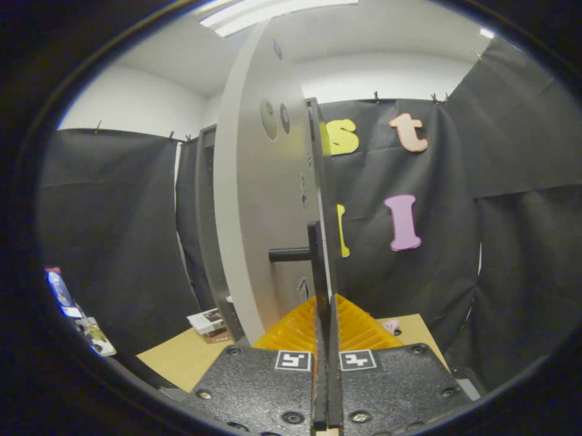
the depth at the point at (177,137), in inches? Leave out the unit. 48.0
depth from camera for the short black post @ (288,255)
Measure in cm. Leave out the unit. 13.2
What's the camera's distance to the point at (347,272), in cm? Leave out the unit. 95.5
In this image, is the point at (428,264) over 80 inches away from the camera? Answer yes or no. no
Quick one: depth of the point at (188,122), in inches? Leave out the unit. 63.0
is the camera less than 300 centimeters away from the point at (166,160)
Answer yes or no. yes
